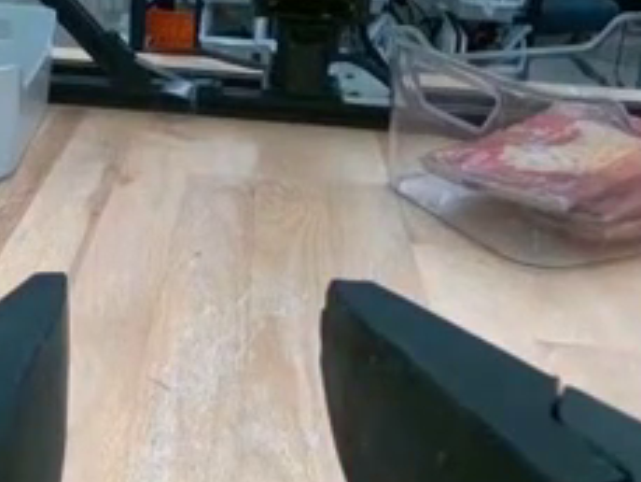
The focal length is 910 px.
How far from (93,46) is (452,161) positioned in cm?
31.5

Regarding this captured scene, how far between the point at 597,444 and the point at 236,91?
699mm

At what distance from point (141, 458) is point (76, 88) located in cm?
45.3

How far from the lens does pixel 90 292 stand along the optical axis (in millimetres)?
470

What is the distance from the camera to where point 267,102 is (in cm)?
74.8

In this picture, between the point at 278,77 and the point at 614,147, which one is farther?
the point at 278,77

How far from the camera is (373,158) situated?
702mm

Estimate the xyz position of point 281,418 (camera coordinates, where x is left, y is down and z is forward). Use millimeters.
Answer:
(19, 75, 398)

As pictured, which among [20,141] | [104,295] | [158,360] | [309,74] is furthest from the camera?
[309,74]

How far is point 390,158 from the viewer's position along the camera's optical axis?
66.0 centimetres

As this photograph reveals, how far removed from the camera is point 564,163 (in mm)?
554

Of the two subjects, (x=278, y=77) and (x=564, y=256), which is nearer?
(x=564, y=256)

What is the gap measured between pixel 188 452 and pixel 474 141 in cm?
30.7

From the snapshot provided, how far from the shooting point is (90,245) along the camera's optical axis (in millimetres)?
515

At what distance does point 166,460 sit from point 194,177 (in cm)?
29.7

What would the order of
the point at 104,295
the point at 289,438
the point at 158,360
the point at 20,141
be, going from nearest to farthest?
1. the point at 289,438
2. the point at 158,360
3. the point at 104,295
4. the point at 20,141

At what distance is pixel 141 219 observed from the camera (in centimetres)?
55.6

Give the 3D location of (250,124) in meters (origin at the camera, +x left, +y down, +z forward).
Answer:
(0.059, -0.095, 0.747)

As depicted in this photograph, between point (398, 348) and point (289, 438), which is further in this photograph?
point (289, 438)

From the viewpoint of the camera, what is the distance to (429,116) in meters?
0.619

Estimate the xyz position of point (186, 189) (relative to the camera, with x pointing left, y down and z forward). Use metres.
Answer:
(0.091, -0.035, 0.610)

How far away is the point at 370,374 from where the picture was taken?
0.095 meters

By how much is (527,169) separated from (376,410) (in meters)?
0.488
